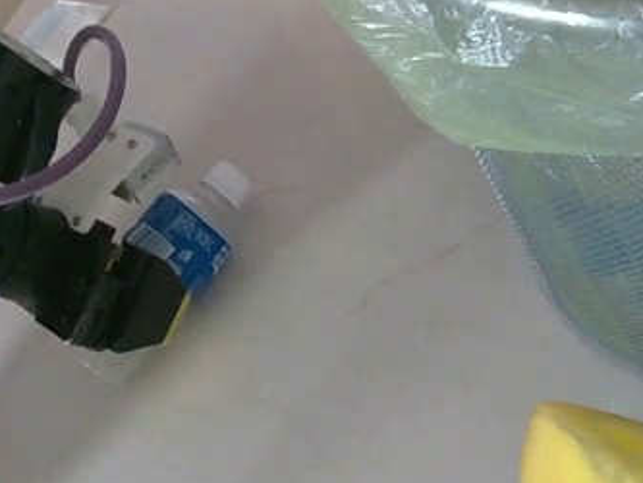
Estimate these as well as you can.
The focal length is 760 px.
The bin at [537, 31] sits 162 mm from the camera.
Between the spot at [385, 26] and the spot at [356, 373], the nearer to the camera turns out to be the spot at [385, 26].
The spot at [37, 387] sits 535 mm from the camera.
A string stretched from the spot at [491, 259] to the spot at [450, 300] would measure 34 mm.
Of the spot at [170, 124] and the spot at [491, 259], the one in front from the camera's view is the spot at [491, 259].
